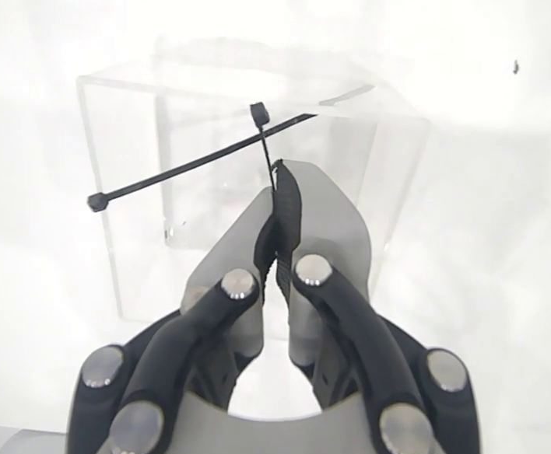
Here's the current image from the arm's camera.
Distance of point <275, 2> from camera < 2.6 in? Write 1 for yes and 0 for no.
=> 0
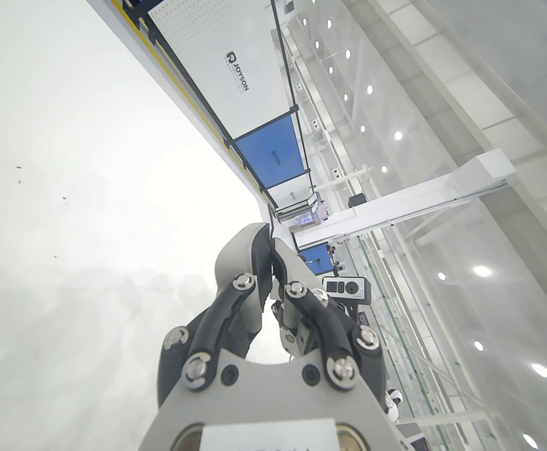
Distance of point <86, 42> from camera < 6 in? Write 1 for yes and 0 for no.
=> 0
